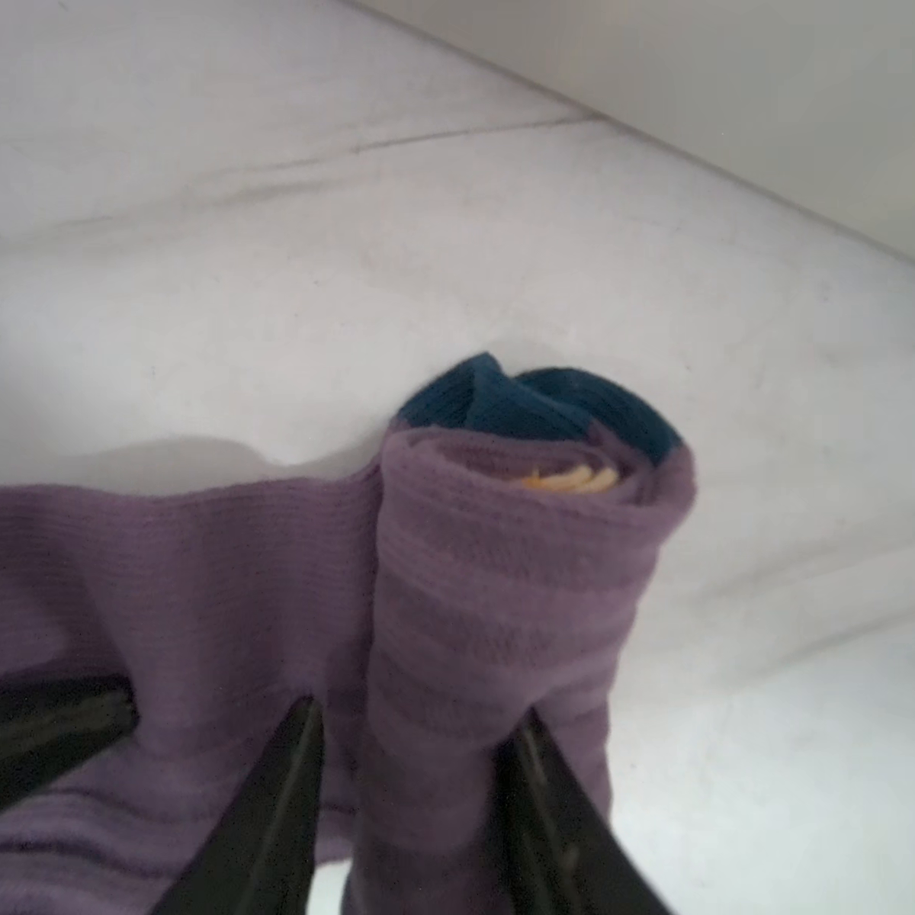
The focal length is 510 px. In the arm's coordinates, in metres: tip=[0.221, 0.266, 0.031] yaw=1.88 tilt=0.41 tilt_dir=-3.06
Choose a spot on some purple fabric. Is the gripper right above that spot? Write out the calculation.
Purple fabric: at (421, 592)
Going straight down, the gripper lands at: (401, 727)
Offset right in the image ≈ 0.002 m
Offset up in the image ≈ 0.028 m
Image right, in the arm's axes = (cos(yaw), sin(yaw)) = (cos(1.88), sin(1.88)) = (-0.304, 0.953)
Image up, in the arm's axes = (-sin(yaw), cos(yaw)) = (-0.953, -0.304)
Move = offset right × image right + offset up × image up = 0.002 × (-0.304, 0.953) + 0.028 × (-0.953, -0.304) = (-0.027, -0.007) m
Target = tip + move = (0.221, 0.266) + (-0.027, -0.007) = (0.194, 0.259) m
Distance to move = √((-0.027)² + (-0.007)²) = 0.028 m
Lined up (within 0.02 m)? 0.028 ≥ 0.02, so no
